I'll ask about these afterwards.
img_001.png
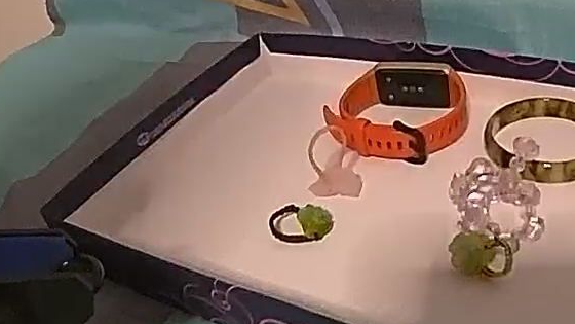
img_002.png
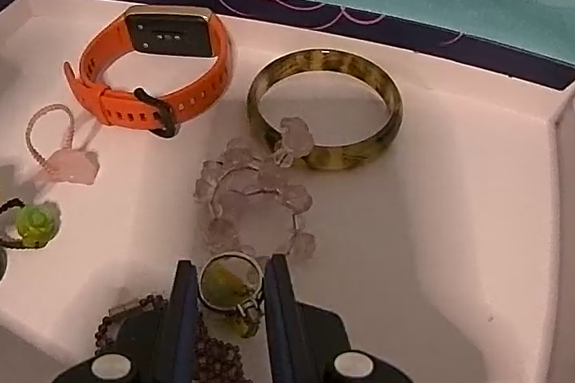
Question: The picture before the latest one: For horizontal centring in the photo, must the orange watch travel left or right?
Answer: left

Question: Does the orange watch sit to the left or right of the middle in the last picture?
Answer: left

